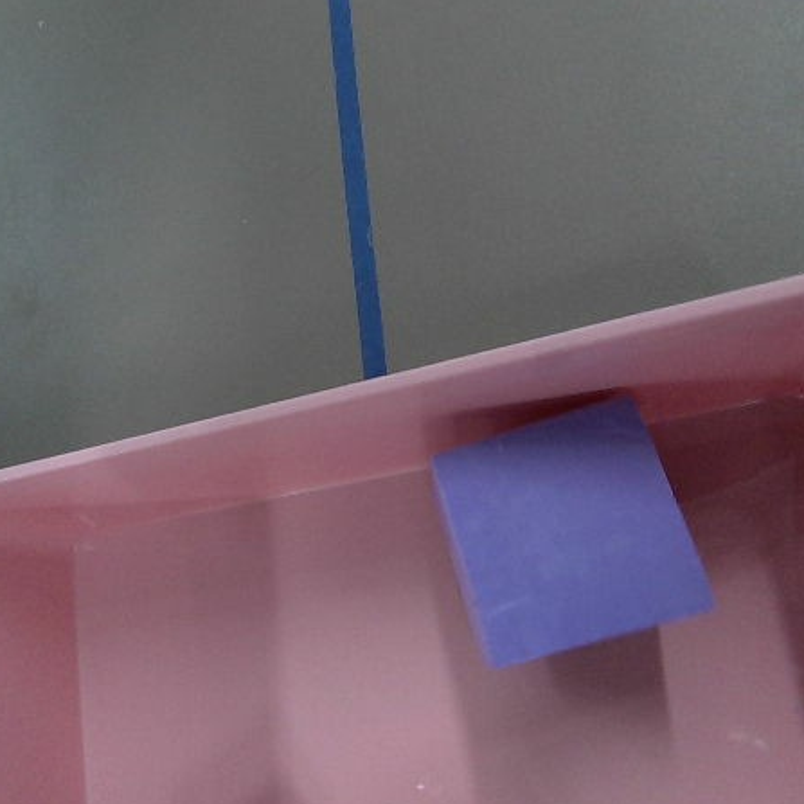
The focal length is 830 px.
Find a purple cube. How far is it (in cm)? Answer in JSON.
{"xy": [569, 529], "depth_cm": 23.5}
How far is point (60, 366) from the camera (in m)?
0.40
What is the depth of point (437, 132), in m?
0.34
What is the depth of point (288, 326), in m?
0.35
